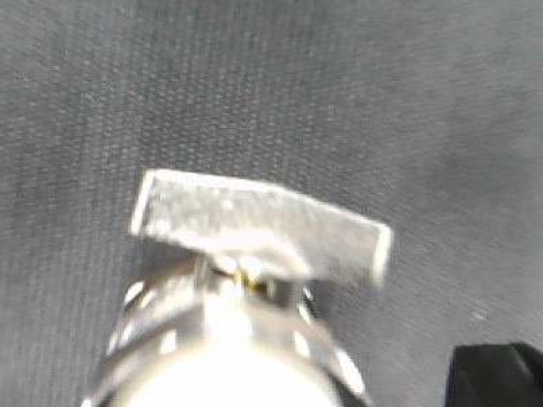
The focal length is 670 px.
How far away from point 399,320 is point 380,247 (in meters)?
0.044

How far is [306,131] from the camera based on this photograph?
0.157m

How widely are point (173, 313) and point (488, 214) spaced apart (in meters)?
0.094

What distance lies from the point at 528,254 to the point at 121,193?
10.4cm

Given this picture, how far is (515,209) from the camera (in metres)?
0.173

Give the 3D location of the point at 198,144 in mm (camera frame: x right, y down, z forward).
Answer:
(-17, -14, 154)

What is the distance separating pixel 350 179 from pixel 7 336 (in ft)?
0.300

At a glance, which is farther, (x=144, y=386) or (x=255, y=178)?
(x=255, y=178)

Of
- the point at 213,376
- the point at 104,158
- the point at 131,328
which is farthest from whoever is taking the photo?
the point at 104,158

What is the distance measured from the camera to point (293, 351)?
0.104 meters

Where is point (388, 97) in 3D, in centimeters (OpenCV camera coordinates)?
(2.8, -2.5, 16.1)

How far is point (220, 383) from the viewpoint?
9.3 centimetres

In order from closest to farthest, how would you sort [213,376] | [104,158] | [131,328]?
[213,376], [131,328], [104,158]

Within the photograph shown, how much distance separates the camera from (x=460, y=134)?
0.165 m

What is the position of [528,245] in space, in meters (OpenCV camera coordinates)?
(0.065, 0.011, 0.177)

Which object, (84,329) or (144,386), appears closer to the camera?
(144,386)

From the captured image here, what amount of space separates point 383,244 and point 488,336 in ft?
0.180

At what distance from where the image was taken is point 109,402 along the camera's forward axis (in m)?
0.098

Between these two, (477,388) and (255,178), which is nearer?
(477,388)

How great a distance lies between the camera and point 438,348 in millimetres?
180

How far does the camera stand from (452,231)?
0.173 meters

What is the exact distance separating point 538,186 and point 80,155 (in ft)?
0.370

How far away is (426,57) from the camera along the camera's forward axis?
0.162 m
